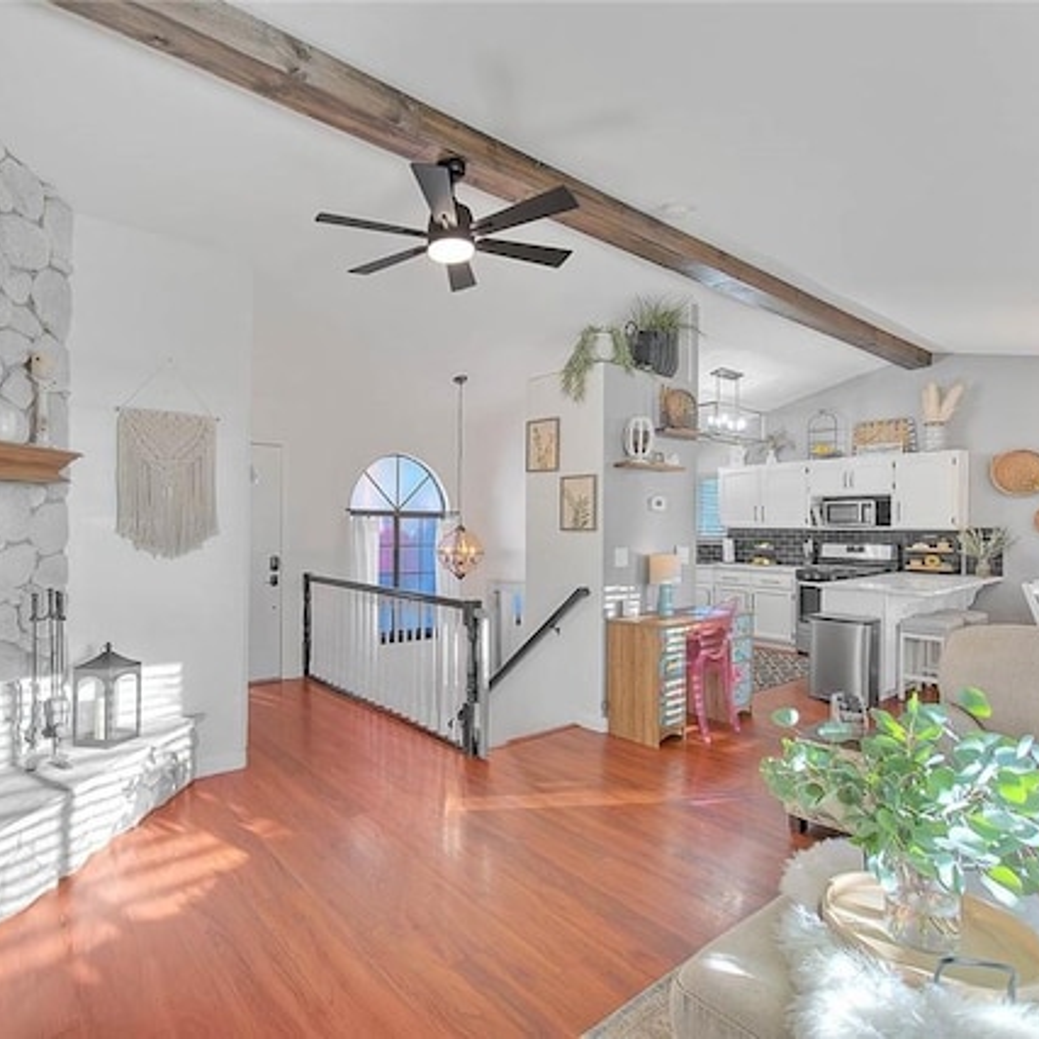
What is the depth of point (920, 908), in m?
1.421
